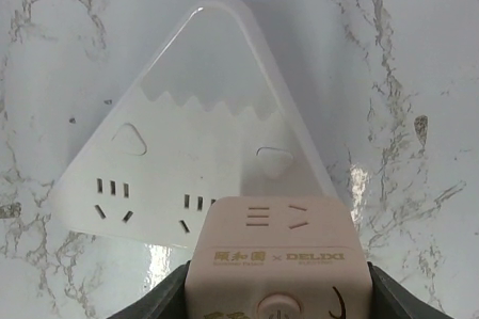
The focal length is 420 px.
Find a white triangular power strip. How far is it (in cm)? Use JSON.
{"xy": [206, 129], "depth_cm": 17.9}
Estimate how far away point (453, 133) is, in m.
0.22
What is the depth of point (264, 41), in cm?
20.0
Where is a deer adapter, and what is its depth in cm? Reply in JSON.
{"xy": [280, 276], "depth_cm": 11.8}
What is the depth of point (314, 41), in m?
0.21
